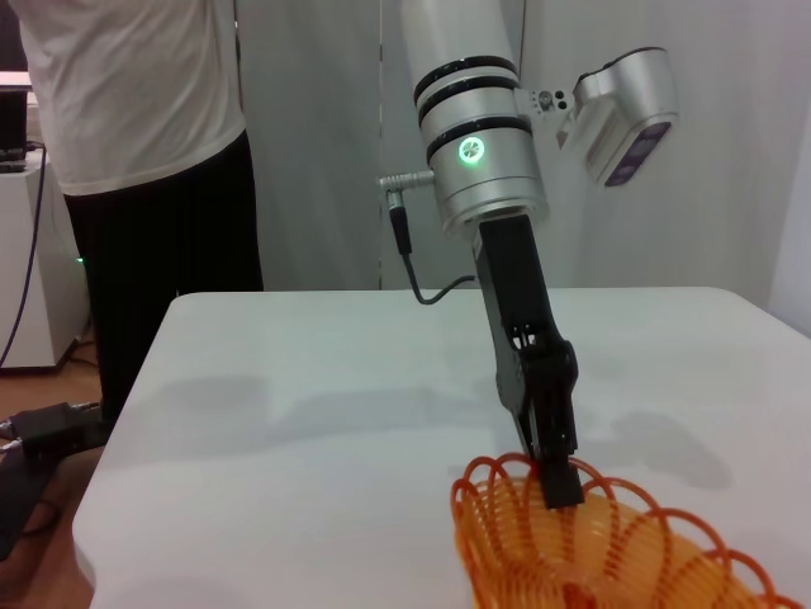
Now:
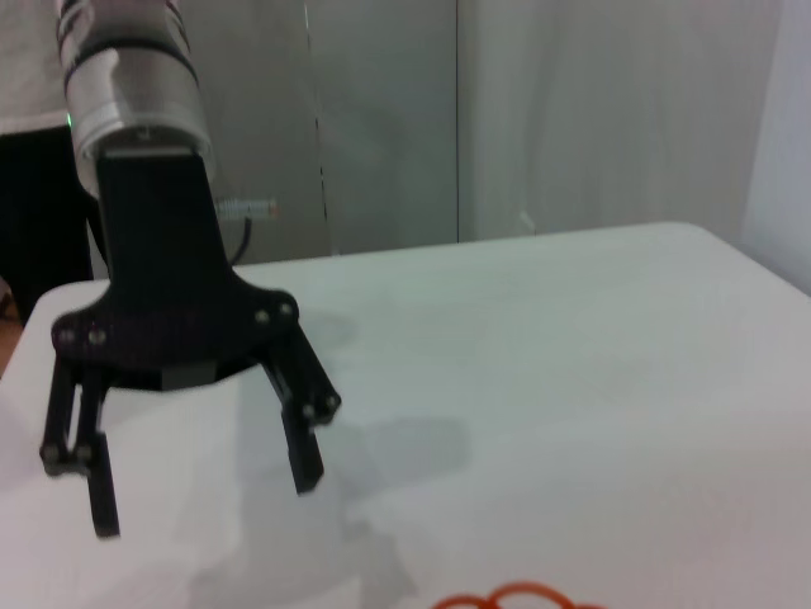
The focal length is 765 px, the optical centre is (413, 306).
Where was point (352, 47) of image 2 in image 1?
[420, 136]
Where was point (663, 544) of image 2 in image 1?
[684, 497]
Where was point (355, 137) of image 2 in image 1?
[415, 216]
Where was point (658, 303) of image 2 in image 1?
[689, 342]
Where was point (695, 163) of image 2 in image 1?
[728, 244]
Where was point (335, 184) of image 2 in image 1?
[392, 257]
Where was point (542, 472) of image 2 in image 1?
[587, 444]
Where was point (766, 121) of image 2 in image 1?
[790, 202]
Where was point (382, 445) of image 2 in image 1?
[455, 415]
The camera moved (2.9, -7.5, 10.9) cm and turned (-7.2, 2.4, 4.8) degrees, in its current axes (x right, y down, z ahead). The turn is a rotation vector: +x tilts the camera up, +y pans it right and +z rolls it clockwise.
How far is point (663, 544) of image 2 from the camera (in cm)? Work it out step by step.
Match in image 1: (684, 497)
Lens distortion: small
Without the rotation = (684, 497) rotated by (7.2, -2.4, -4.8) degrees = (654, 375)
Shift in y = 375 - 544 = -169 px
Pixels from centre = 375 - 306 = 69 px
Depth = (focal length × move down - pixels from centre × move ahead) / shift = (765 × (-7.5) - 69 × 10.9) / (-169) = (-5737.5 - 752.1) / (-169) = -6489.6 / (-169) = 38.4 cm
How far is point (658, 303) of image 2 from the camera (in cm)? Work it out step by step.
Match in image 1: (689, 342)
Lens distortion: small
Without the rotation = (689, 342) rotated by (7.2, -2.4, -4.8) degrees = (652, 224)
Shift in y = 224 - 303 = -79 px
Pixels from centre = 224 - 306 = -82 px
Depth = (focal length × move down - pixels from centre × move ahead) / shift = (765 × (-7.5) - (-82) × 10.9) / (-79) = (-5737.5 - (-893.8)) / (-79) = -4843.7 / (-79) = 61.3 cm
